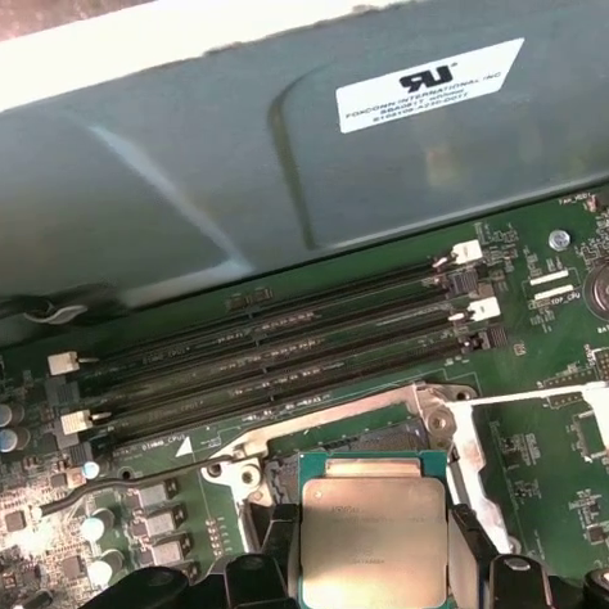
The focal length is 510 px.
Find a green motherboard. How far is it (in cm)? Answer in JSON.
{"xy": [563, 292], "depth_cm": 19.0}
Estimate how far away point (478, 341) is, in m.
0.17
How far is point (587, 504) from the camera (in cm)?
18.4
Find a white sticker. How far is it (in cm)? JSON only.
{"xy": [437, 84], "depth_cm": 8.3}
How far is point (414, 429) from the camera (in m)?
0.18
